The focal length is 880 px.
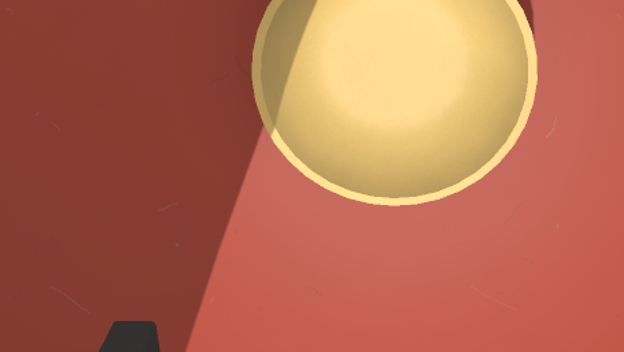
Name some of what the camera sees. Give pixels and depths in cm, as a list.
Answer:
- bowl [395,69]: 31.1 cm

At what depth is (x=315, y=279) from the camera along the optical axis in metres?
0.357

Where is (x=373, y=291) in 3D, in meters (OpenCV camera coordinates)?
(0.025, 0.047, 0.357)

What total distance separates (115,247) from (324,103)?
4.23 inches

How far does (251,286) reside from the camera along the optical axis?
0.361 m

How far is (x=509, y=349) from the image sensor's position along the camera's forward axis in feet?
1.191

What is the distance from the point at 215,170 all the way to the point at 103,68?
55 mm

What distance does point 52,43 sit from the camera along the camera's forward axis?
0.324 metres

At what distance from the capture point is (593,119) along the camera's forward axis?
0.316m

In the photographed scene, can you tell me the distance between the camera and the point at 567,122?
0.317m

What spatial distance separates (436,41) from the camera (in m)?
0.305

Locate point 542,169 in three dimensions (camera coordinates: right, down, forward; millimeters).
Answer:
(87, -3, 326)

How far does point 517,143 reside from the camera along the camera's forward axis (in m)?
0.323
